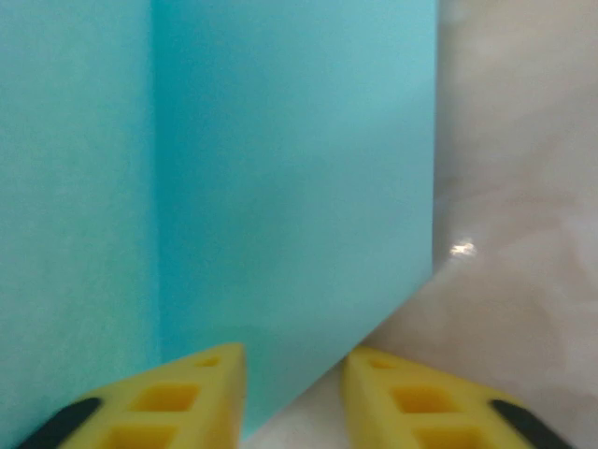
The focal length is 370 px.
Relative to where the gripper currently aims, the turquoise paper near <279, 169> lies 0.4 cm to the left and 4.4 cm up.
The approach depth from the fingertips to the turquoise paper near <279, 169> is about 2.3 cm.
